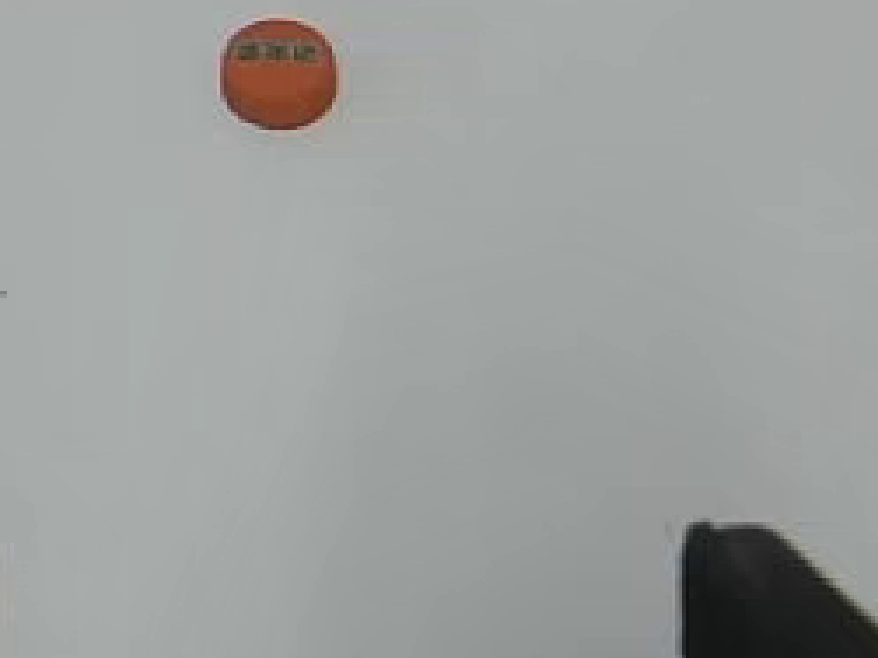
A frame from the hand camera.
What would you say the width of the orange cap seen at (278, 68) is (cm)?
Roughly 2.7 cm.
